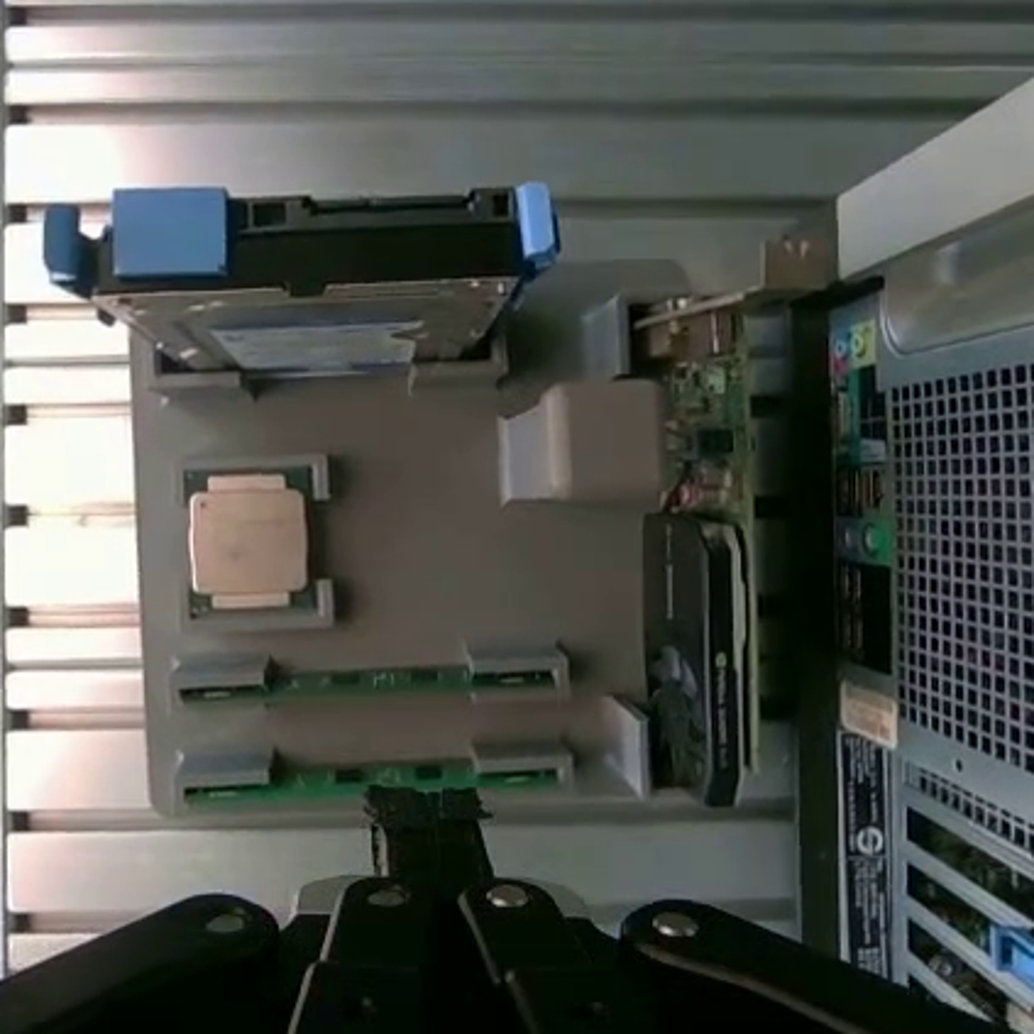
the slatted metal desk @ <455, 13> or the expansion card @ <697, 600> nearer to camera That's the expansion card.
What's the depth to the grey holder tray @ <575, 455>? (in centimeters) Somewhere near 23.6 cm.
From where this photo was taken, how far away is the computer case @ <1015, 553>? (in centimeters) The depth is 26.7 cm.
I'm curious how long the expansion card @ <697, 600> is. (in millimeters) About 154 mm.
